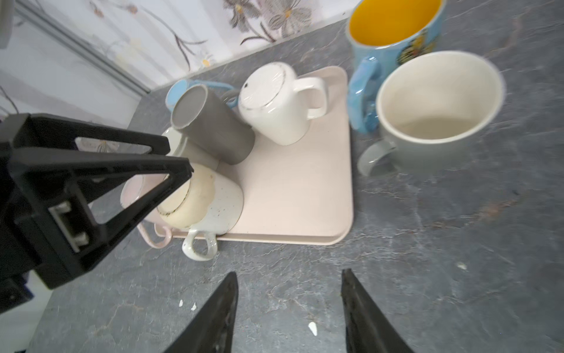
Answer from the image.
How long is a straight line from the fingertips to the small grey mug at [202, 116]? 24.9 cm from the fingertips.
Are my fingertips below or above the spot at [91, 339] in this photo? In the photo, the fingertips are above the spot at [91, 339].
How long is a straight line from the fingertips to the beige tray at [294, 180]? 21.0 cm from the fingertips.
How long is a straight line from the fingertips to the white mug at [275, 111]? 20.4 cm from the fingertips.
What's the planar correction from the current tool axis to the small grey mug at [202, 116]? It's 11.6 cm to the left and 2.4 cm up in the gripper's frame.
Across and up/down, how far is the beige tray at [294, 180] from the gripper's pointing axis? The in-plane displacement from the gripper axis to the beige tray at [294, 180] amounts to 1.3 cm to the right and 6.2 cm down.
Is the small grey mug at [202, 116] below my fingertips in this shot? No.
